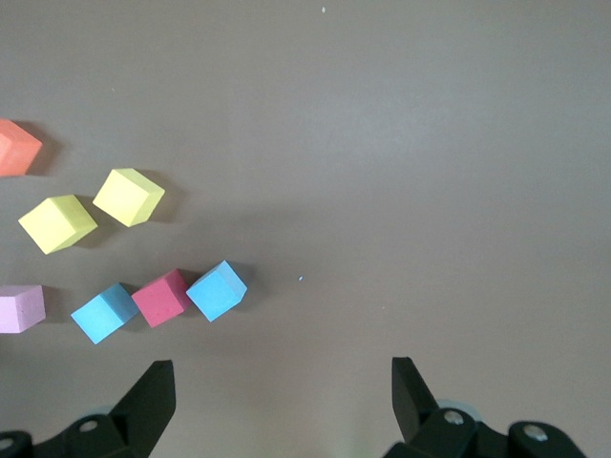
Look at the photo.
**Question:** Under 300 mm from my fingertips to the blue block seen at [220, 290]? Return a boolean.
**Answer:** False

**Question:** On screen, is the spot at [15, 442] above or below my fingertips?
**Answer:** Below

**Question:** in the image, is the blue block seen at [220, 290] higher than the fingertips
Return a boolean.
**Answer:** True

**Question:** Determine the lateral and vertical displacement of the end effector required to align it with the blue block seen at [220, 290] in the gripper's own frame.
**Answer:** 117 mm to the left, 75 mm down

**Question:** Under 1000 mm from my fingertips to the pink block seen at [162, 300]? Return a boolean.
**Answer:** True

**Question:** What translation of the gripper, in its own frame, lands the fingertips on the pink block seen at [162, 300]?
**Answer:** 205 mm to the left, 91 mm down, 389 mm forward

